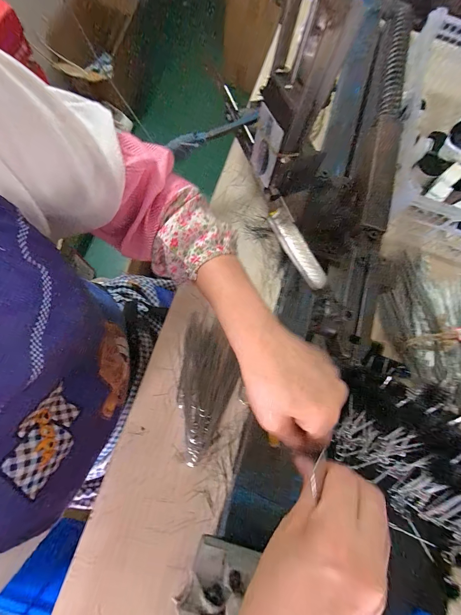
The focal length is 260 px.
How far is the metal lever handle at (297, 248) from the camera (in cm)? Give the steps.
Opposite edges: (273, 210), (320, 289)
Physical size ≈ 8.4 cm
Size in the image = √((320 − 273)² + (289 − 210)²) = 92 px
Depth = focal length × physical size / size in the image = 260 × 8.4 / 92 = 23.7 cm
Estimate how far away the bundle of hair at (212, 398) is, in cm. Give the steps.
Opposite edges: (214, 318), (194, 466)
Physical size ≈ 21.6 cm
Size in the image = √((214 − 194)² + (466 − 318)²) = 149 px
Depth = focal length × physical size / size in the image = 260 × 21.6 / 149 = 37.7 cm
